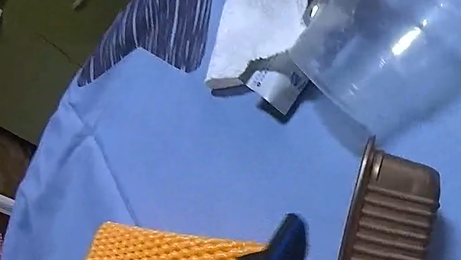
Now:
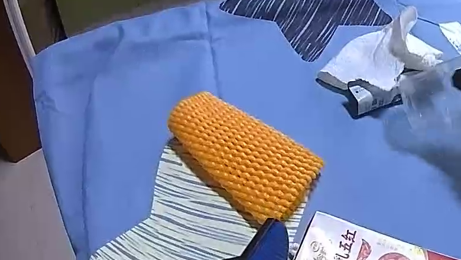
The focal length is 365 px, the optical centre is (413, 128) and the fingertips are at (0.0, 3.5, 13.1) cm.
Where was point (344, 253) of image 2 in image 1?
out of view
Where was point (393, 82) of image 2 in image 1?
[301, 27]
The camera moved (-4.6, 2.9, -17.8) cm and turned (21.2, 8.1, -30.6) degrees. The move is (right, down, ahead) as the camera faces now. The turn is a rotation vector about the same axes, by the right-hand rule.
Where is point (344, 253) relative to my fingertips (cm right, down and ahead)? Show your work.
In image 1: out of view, so can't triangulate
Estimated depth ≈ 23.3 cm
Right of the camera ≈ -4.7 cm
Down from the camera ≈ 8.4 cm
Offset = (right, down, depth) − fingertips = (-4.7, 8.4, 23.3) − (0.0, 3.5, 13.1) = (-4.7, 4.9, 10.2) cm
Between the fingers? no
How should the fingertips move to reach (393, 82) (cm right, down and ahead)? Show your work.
In image 1: (301, 27)
Lens distortion: small
With the camera's turn undone = (301, 27) rotated by (-21.2, -8.1, 30.6) degrees = (285, 102)
Parallax in x = 285 − 393 = -108 px
Pixels from centre = 285 − 413 = -128 px
Depth = (focal length × move right − pixels from centre × move ahead) ÷ parallax = (365 × (-4.6) − (-128) × (-17.8)) ÷ (-108) = (-1679 − 2278.4) ÷ (-108) = -3957.4 ÷ (-108) = 36.6 cm
Right of the camera = (x − centre x) × depth ÷ focal length = (393 − 413) × 36.6 ÷ 365 = -2.0 cm
Down from the camera = (y − centre y) × depth ÷ focal length = (82 − 128) × 36.6 ÷ 365 = -4.6 cm
Offset = (right, down, depth) − fingertips = (-2.0, -4.6, 36.6) − (0.0, 3.5, 13.1) = (-2.0, -8.1, 23.5) cm
Between the fingers? no
